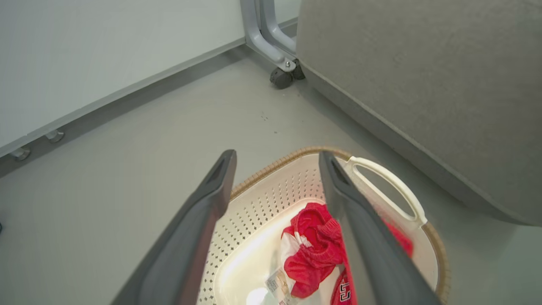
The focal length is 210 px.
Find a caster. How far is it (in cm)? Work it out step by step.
Pixel: (281, 79)
Edge pixels: (270, 74), (291, 83)
Size in the image = sqrt((291 - 270)^2 + (83 - 74)^2) = 23 px
Actual size ≈ 6.3 cm
Depth = focal length * actual size / size in the image = 210 * 6.3 / 23 = 57.5 cm
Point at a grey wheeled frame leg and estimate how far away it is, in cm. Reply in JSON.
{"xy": [55, 136], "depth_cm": 49.9}
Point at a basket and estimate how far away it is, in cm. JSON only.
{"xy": [275, 193], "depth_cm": 32.4}
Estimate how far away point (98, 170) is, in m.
0.461
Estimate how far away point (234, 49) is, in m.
0.711
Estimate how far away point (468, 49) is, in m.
0.227
